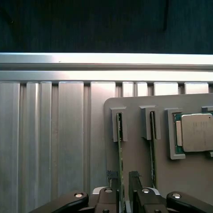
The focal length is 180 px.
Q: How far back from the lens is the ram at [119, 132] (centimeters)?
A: 19.0 cm
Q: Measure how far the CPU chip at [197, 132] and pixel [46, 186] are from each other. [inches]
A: 7.5 in
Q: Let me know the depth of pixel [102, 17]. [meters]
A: 1.095 m
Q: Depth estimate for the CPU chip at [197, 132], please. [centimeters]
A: 19.3 cm
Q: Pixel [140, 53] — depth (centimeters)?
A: 107.9 cm
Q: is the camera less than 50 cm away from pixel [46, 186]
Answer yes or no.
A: yes
